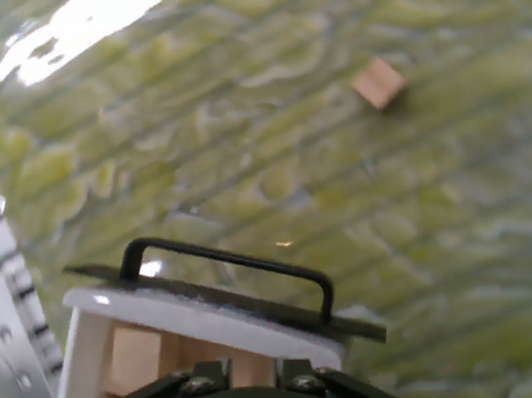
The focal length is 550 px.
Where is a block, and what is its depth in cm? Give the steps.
Pixel: (378, 83)
Edge pixels: (364, 70), (394, 97)
Apparent span = √((394 - 364)² + (97 - 70)²) = 40 px
Real span ≈ 3.3 cm
Depth = focal length · real span / apparent span = 550 · 3.3 / 40 = 45.4 cm
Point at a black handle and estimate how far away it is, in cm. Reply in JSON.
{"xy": [150, 243], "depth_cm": 35.3}
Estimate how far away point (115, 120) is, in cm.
53.2
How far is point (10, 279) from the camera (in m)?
0.562
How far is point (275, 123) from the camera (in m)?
0.492
